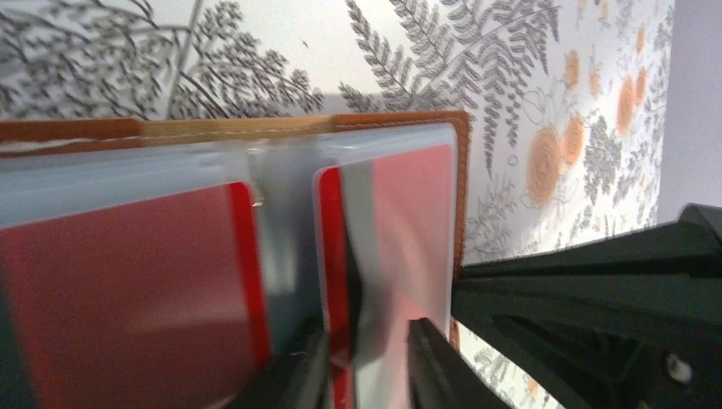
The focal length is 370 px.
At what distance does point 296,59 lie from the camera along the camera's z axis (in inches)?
3.35

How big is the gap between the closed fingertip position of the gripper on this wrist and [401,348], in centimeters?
2.3

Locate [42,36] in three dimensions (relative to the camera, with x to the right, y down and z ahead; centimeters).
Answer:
(-4.9, -2.5, 5.5)

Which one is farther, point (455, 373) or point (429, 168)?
point (429, 168)

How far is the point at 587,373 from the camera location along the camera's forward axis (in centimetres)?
12.7

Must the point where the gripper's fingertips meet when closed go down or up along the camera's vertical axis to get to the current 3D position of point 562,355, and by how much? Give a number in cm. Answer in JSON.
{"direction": "down", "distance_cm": 2.0}

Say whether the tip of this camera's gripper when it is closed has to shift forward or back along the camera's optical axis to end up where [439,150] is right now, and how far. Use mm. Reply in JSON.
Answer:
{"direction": "forward", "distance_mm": 24}

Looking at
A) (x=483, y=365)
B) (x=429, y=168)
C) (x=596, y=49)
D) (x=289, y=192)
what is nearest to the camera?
(x=289, y=192)

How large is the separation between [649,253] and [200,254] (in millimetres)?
129

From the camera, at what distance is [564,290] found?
111mm

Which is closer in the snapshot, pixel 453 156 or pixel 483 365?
pixel 453 156

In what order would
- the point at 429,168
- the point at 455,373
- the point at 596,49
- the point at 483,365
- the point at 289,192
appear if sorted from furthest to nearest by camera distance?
the point at 596,49 → the point at 483,365 → the point at 429,168 → the point at 289,192 → the point at 455,373

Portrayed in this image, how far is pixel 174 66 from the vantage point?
2.68 inches

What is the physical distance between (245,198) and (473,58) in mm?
99

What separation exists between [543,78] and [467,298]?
0.114 meters

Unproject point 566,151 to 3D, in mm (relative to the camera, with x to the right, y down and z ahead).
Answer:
(115, -29, 207)

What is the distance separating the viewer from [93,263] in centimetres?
6.2

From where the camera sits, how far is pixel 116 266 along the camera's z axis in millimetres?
64

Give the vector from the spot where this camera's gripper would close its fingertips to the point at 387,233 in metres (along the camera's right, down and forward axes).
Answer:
(0.005, -0.026, 0.009)

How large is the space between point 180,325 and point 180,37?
0.180ft

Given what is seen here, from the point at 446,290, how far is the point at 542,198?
0.319 ft

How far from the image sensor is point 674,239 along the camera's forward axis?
0.115m

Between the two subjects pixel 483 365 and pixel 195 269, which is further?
pixel 483 365

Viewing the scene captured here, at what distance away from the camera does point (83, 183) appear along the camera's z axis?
0.200 ft

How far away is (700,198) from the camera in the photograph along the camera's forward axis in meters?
0.456

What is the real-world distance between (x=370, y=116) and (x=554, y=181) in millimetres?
142

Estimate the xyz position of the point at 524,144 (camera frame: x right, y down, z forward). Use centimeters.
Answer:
(7.5, -2.7, 17.0)
